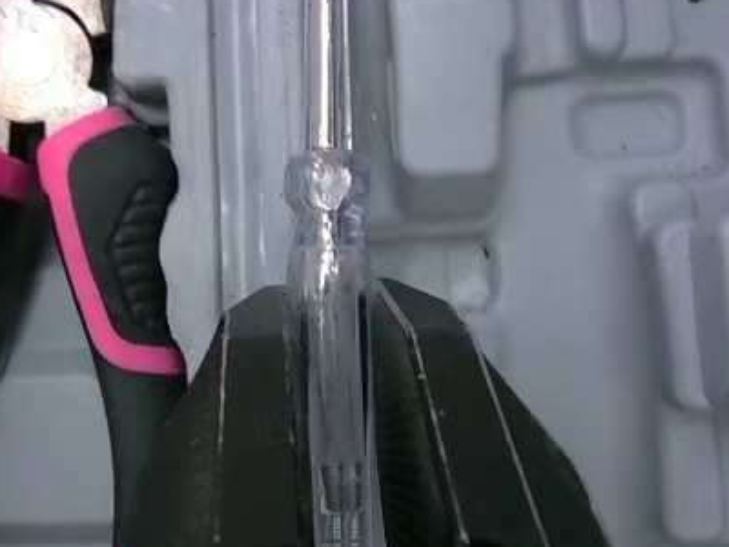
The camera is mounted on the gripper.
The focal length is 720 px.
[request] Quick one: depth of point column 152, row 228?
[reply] 4 inches.
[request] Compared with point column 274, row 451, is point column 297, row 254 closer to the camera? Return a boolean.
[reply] False
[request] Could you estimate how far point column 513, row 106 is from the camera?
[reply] 5 inches.
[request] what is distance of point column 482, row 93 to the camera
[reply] 4 inches.
